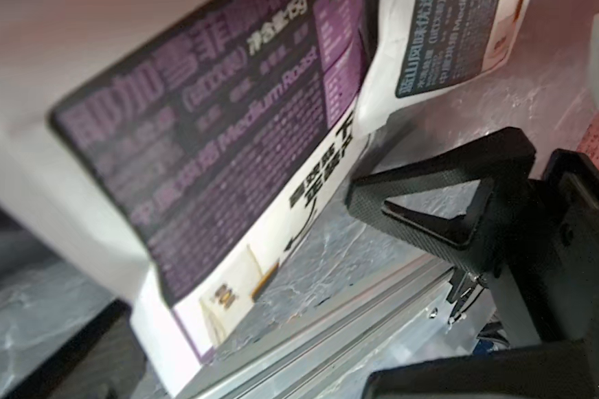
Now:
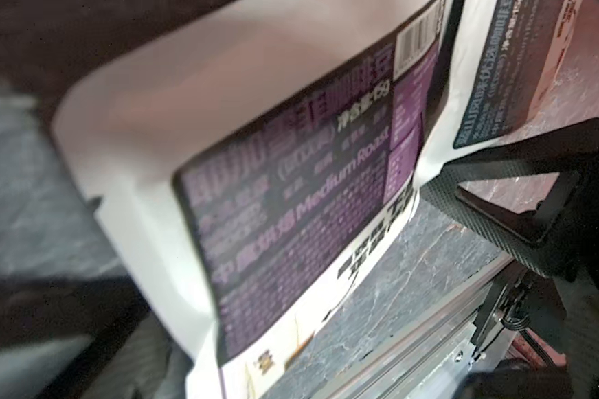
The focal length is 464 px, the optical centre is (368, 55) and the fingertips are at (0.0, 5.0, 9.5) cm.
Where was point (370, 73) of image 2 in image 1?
out of view
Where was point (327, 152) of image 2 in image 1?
[242, 77]
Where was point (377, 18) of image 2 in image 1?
out of view
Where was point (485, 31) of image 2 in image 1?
out of view
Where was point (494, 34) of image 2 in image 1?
out of view
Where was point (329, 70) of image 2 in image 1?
out of view
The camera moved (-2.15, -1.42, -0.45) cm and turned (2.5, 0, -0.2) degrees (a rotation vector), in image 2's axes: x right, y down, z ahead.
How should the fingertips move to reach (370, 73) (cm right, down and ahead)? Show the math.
Match in image 1: out of view, so can't triangulate
Estimated depth ≈ 10.4 cm
Right of the camera = (x − centre x) × depth ÷ focal length = (370 − 368) × 10.4 ÷ 464 = 0.0 cm
Down from the camera = (y − centre y) × depth ÷ focal length = (73 − 55) × 10.4 ÷ 464 = 0.4 cm
Offset = (right, down, depth) − fingertips = (0.0, 0.4, 10.4) − (0.0, 5.0, 9.5) = (0.0, -4.6, 0.9) cm
Is that point where the fingertips would close? no
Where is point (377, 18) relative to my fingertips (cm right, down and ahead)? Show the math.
Match in image 1: out of view, so can't triangulate
Estimated depth ≈ 10.0 cm
Right of the camera = (x − centre x) × depth ÷ focal length = (377 − 368) × 10.0 ÷ 464 = 0.2 cm
Down from the camera = (y − centre y) × depth ÷ focal length = (18 − 55) × 10.0 ÷ 464 = -0.8 cm
Offset = (right, down, depth) − fingertips = (0.2, -0.8, 10.0) − (0.0, 5.0, 9.5) = (0.2, -5.8, 0.5) cm
Is that point where the fingertips would close? no
